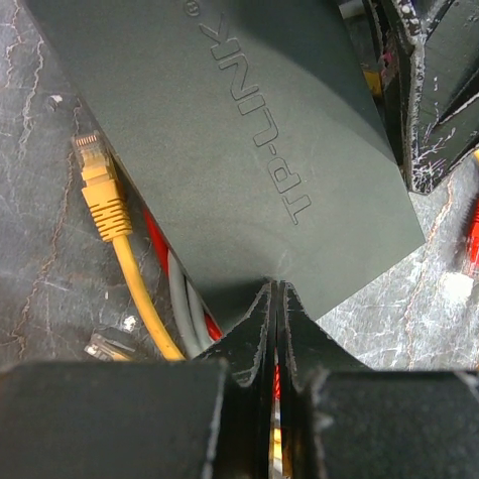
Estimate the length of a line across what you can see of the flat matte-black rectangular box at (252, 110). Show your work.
True size ~ 9.6 cm
Edges: (134, 182), (352, 51)
Size in pixels = sqrt((352 - 134)**2 + (182 - 51)**2) = 254 px
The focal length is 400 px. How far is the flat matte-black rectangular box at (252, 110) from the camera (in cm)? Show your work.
Distance = focal length * true size / size in pixels = 400 * 9.6 / 254 = 15.1 cm
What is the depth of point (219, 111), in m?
0.14
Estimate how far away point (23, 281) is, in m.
0.16
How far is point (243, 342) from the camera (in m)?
0.09
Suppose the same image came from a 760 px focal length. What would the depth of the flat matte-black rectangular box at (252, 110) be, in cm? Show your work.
Distance = focal length * true size / size in pixels = 760 * 9.6 / 254 = 28.7 cm
